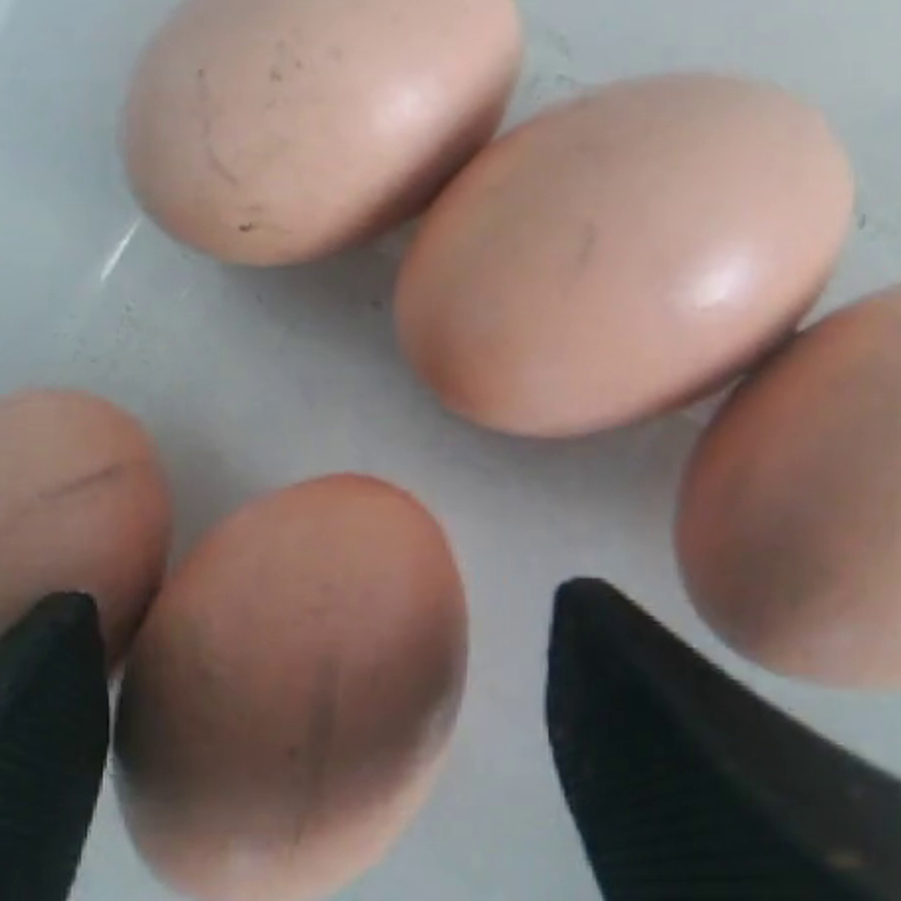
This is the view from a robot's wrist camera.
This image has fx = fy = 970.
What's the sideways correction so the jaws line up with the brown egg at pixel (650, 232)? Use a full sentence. Lining my fingers up with the brown egg at pixel (650, 232) takes a sideways move of 3.9 cm right.
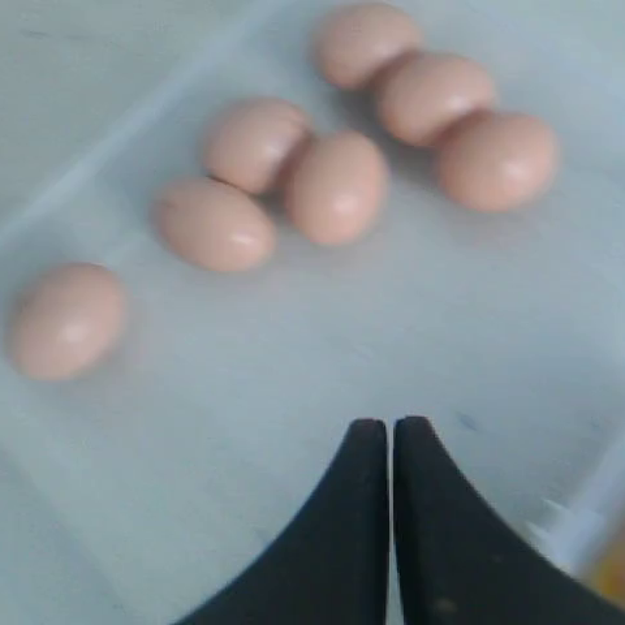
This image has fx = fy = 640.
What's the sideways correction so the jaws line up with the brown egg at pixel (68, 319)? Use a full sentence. Lining my fingers up with the brown egg at pixel (68, 319) takes a sideways move of 12.8 cm left.
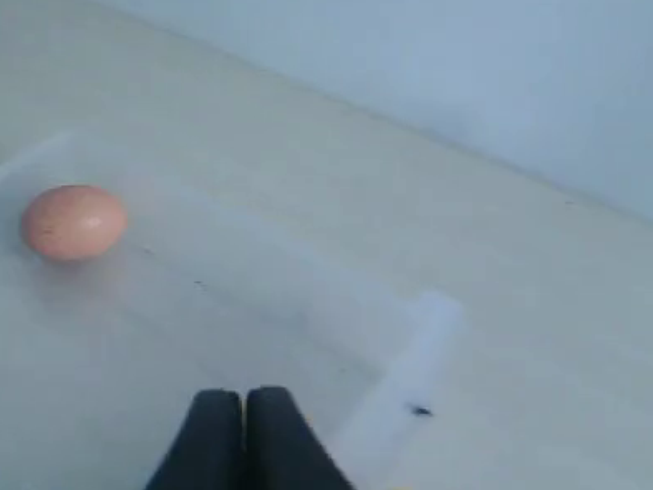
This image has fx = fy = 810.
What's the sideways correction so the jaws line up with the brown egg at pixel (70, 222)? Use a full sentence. Lining my fingers up with the brown egg at pixel (70, 222) takes a sideways move of 8.3 cm left.
